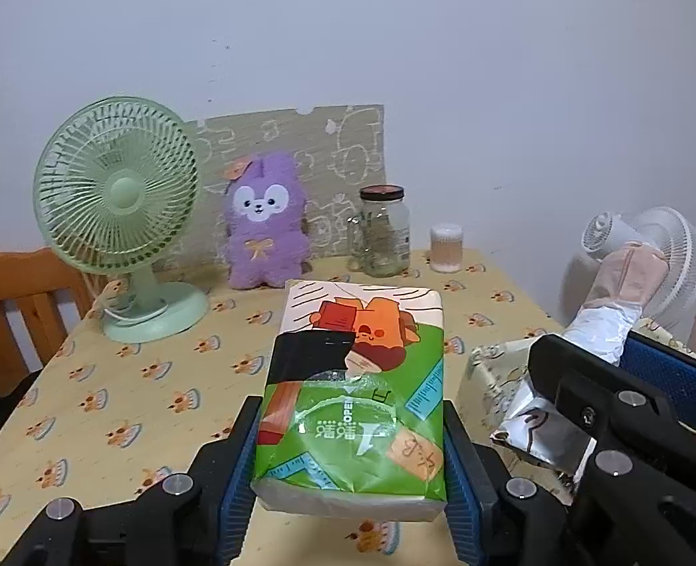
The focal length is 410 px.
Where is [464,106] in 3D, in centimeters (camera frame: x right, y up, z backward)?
(21.9, 33.3, -70.1)

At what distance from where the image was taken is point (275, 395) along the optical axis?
107mm

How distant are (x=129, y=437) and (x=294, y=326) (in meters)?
0.325

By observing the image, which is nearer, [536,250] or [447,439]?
[447,439]

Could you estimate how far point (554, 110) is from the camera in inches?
28.41

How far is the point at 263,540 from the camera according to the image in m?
0.245

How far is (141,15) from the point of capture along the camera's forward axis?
544mm

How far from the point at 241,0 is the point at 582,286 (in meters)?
0.963

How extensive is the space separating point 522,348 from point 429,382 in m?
0.203

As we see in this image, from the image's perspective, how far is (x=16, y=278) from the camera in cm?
64.3

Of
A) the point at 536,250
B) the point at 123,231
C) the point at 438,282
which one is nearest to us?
the point at 123,231

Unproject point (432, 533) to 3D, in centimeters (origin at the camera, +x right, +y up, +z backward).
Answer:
(6.0, -17.4, -24.5)

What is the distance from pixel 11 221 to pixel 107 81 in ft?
1.147

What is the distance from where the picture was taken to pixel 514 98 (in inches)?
27.75

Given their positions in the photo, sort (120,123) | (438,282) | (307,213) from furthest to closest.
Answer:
(307,213), (438,282), (120,123)

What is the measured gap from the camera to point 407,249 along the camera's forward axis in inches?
26.51

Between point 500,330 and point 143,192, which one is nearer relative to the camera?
point 143,192

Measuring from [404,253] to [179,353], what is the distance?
38.5 cm

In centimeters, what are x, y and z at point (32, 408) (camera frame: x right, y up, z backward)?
(-38.0, -14.5, -36.7)

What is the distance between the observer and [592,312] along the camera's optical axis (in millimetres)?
120

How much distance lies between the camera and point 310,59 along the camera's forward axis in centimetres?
63.3

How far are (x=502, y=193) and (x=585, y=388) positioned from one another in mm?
762

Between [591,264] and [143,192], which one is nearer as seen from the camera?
[143,192]
